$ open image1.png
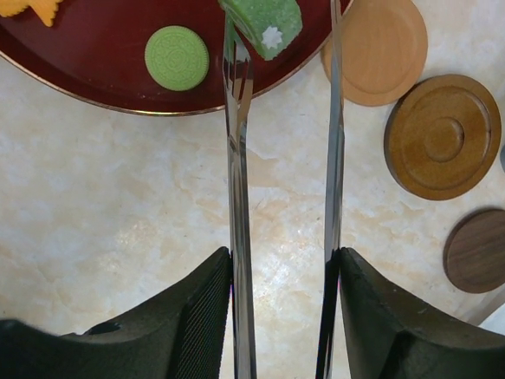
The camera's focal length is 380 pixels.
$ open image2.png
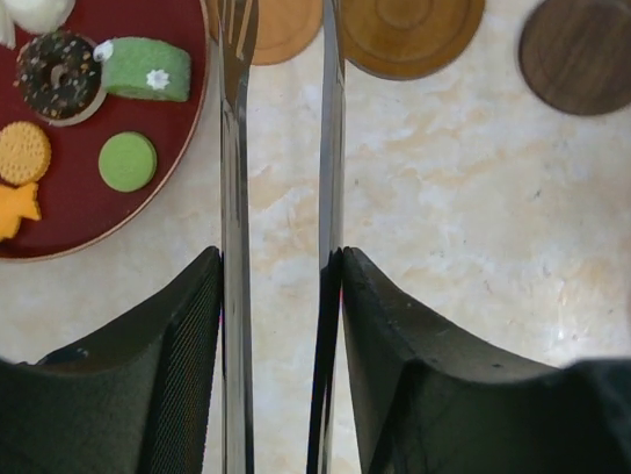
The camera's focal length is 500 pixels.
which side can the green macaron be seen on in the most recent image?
Left.
